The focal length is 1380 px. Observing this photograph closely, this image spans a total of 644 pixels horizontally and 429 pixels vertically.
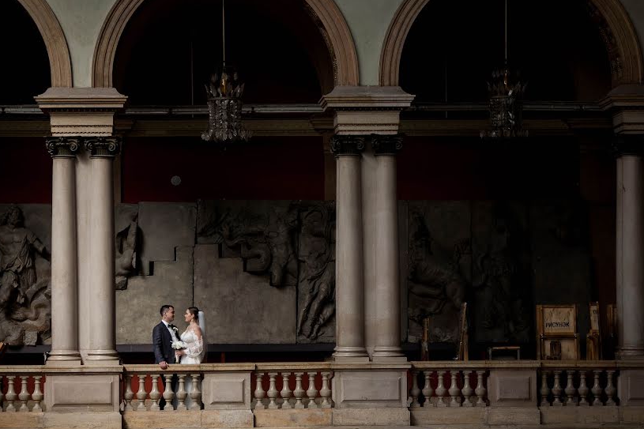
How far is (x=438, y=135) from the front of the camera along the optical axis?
19.4 meters

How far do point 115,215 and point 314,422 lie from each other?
4715mm

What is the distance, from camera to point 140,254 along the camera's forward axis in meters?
18.7

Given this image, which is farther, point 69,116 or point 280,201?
point 280,201

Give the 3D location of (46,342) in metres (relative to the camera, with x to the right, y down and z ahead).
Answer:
(-3.72, 1.73, 18.62)

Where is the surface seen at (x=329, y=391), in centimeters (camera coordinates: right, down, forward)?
(8, 203, 1583)

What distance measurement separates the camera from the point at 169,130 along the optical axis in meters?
19.2

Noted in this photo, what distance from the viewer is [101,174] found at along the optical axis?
51.6ft

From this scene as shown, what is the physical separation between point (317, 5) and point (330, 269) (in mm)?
4145

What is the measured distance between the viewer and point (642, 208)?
16.3 m

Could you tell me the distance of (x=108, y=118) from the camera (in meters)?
15.7

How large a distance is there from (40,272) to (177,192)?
217cm

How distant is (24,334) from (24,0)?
16.1 feet

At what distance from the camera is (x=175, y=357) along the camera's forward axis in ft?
52.4

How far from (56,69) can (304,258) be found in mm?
4637

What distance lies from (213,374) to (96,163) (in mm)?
2755

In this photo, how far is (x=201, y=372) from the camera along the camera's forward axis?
15.7 meters

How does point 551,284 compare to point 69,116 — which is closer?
point 69,116

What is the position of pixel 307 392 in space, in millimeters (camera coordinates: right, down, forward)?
(-163, 2032, 15773)

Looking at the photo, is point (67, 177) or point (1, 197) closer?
point (67, 177)

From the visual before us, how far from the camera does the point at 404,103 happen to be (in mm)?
15917
